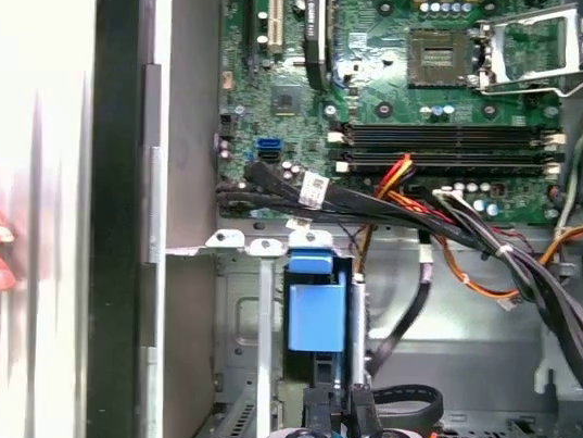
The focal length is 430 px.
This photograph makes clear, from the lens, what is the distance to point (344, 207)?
0.243 m

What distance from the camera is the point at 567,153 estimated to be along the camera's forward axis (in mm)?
301

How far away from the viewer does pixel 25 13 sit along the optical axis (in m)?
0.360

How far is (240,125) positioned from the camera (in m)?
0.319

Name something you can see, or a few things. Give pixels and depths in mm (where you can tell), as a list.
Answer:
- disk [316, 304]: 169 mm
- black wire connector [336, 401]

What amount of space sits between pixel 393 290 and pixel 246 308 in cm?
11.1

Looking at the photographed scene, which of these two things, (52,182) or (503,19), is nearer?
(503,19)

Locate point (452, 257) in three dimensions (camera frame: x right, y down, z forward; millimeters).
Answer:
(108, 26, 285)

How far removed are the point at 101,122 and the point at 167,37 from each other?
1.63 inches

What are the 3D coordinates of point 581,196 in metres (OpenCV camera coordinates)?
(0.209, -0.017, 0.299)

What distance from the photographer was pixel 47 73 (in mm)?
355

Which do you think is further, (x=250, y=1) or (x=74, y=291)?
(x=74, y=291)

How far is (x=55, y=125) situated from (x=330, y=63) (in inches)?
8.90

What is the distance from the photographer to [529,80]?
29.2 centimetres

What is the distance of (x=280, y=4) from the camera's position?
0.307 m

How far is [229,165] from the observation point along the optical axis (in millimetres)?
317

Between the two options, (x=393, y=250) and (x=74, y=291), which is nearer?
(x=393, y=250)

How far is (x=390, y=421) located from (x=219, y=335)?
0.589 ft
